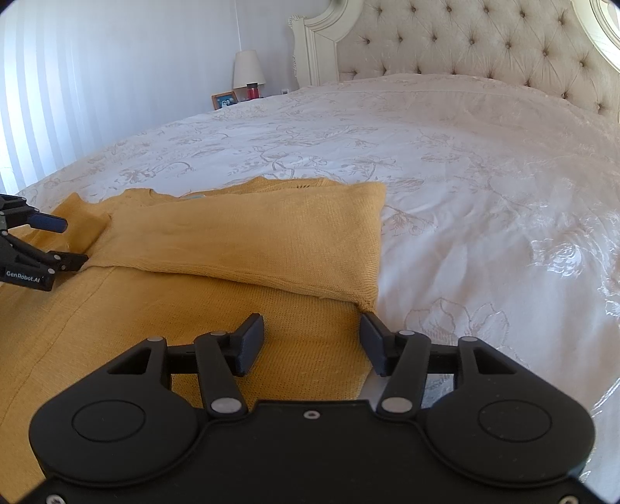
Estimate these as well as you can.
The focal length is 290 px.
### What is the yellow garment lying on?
A bed with a pale bedspread

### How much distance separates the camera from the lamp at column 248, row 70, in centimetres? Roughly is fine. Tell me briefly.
About 133 cm.

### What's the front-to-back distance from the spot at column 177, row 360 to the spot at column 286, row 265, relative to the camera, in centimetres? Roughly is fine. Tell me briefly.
by 8 cm

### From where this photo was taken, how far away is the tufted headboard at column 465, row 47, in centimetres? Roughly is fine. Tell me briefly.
It's about 75 cm away.

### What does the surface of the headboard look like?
It is padded and tufted with rows of buttons.

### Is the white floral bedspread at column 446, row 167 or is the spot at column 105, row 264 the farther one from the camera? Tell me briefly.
That's the white floral bedspread at column 446, row 167.

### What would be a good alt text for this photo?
Robot grippers handle a partly folded yellow garment in a bedroom.

